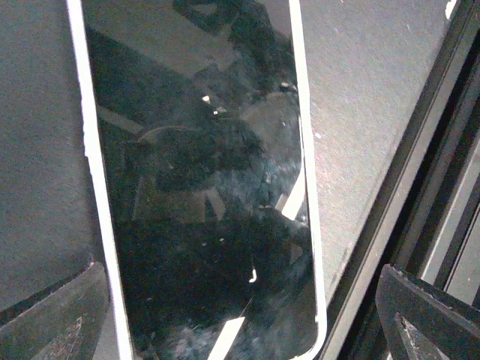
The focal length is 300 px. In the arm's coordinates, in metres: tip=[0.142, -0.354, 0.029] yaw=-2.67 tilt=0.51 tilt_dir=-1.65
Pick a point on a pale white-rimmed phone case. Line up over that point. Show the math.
Pale white-rimmed phone case: pixel (308, 180)
Where the gripper would land: (229, 267)
Error right in the picture ~ 0.034 m
Error up in the picture ~ 0.033 m
Picture right, in the arm's axes = (cos(yaw), sin(yaw)) = (cos(-2.67), sin(-2.67)) = (-0.891, -0.454)
Picture up, in the arm's axes = (-sin(yaw), cos(yaw)) = (0.454, -0.891)
Move = error right * picture right + error up * picture up = 0.034 * (-0.891, -0.454) + 0.033 * (0.454, -0.891) = (-0.015, -0.045) m
Target = tip + move = (0.142, -0.354) + (-0.015, -0.045) = (0.127, -0.399) m
Length of the move = sqrt((-0.015)**2 + (-0.045)**2) = 0.047 m
Lined up to begin with (within 0.02 m)? 0.047 >= 0.02, so no
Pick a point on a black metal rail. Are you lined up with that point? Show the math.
Black metal rail: pixel (420, 150)
Where the gripper would land: (229, 267)
Error right in the picture ~ 0.093 m
Error up in the picture ~ 0.047 m
Picture right, in the arm's axes = (cos(yaw), sin(yaw)) = (cos(-2.67), sin(-2.67)) = (-0.891, -0.454)
Picture up, in the arm's axes = (-sin(yaw), cos(yaw)) = (0.454, -0.891)
Move = error right * picture right + error up * picture up = 0.093 * (-0.891, -0.454) + 0.047 * (0.454, -0.891) = (-0.062, -0.084) m
Target = tip + move = (0.142, -0.354) + (-0.062, -0.084) = (0.080, -0.438) m
Length of the move = sqrt((-0.062)**2 + (-0.084)**2) = 0.104 m
Lined up (within 0.02 m)? 0.104 >= 0.02, so no
